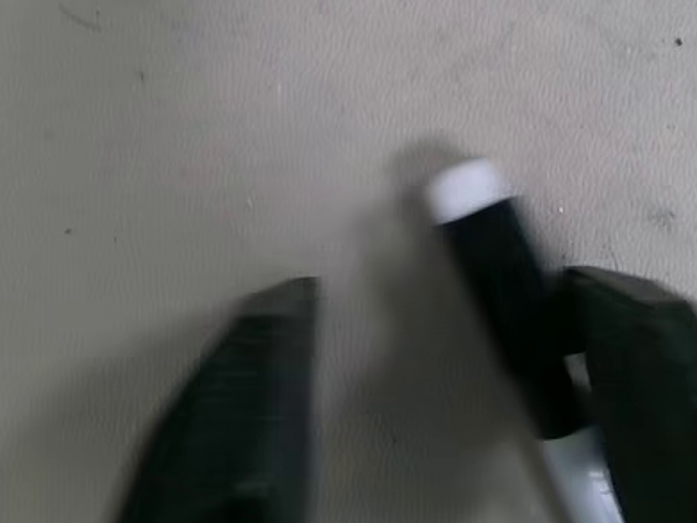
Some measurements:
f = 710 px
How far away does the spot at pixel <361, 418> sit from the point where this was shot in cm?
The distance from the camera to the spot at pixel <361, 418> comes out to 10.9 cm.
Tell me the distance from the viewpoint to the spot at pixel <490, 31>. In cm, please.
From the viewpoint of this photo, the spot at pixel <490, 31> is 10.8 cm away.
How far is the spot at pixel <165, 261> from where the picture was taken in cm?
The estimated depth of the spot at pixel <165, 261> from the camera is 11.0 cm.
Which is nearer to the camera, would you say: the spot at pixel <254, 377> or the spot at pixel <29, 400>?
The spot at pixel <254, 377> and the spot at pixel <29, 400> differ in depth, and the closer of them is the spot at pixel <254, 377>.
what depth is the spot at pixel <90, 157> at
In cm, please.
From where the picture was taken, the spot at pixel <90, 157> is about 11.0 cm away.
